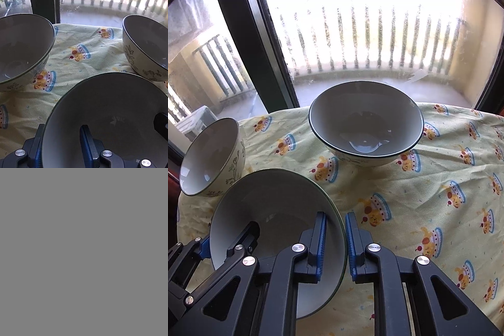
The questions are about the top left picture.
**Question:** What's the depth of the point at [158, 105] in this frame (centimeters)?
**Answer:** Looks like 11.7cm.

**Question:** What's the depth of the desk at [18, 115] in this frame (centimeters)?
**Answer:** Looks like 15.4cm.

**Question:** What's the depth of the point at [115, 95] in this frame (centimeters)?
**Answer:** Looks like 12.9cm.

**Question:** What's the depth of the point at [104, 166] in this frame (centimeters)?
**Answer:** Looks like 7.1cm.

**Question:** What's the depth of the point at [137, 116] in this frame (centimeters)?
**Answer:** Looks like 13.1cm.

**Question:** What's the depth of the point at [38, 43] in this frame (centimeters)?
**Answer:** Looks like 16.6cm.

